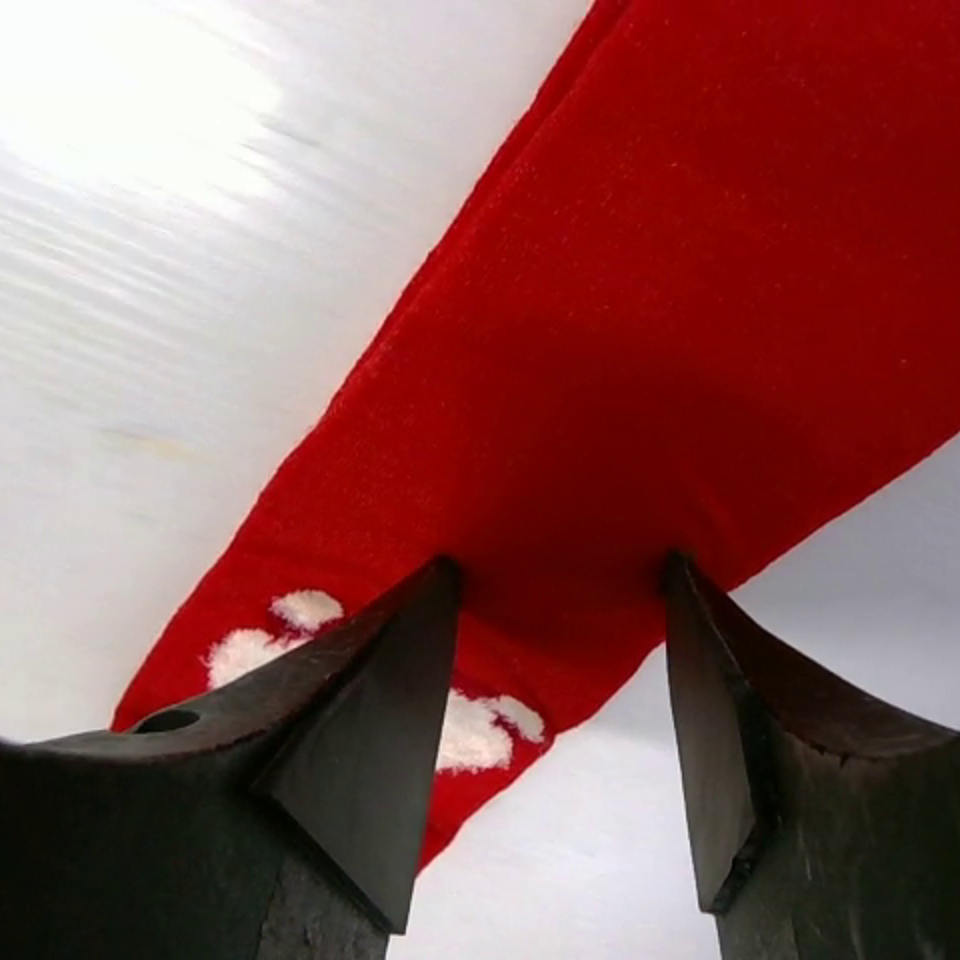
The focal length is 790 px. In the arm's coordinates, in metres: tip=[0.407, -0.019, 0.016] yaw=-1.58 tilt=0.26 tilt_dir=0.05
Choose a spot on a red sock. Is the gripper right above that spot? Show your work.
Red sock: at (777, 239)
Going straight down, the gripper lands at: (558, 570)
Offset right in the image ~ 0.033 m
Offset up in the image ~ 0.064 m
Image right, in the arm's axes = (cos(yaw), sin(yaw)) = (cos(-1.58), sin(-1.58)) = (-0.009, -1.000)
Image up, in the arm's axes = (-sin(yaw), cos(yaw)) = (1.000, -0.009)
Move = offset right * image right + offset up * image up = 0.033 * (-0.009, -1.000) + 0.064 * (1.000, -0.009) = (0.064, -0.034) m
New position = tip + move = (0.407, -0.019) + (0.064, -0.034) = (0.471, -0.053) m
Distance to move = sqrt(0.064**2 + (-0.034)**2) = 0.072 m
Lined up (within 0.02 m)? 0.072 >= 0.02, so no
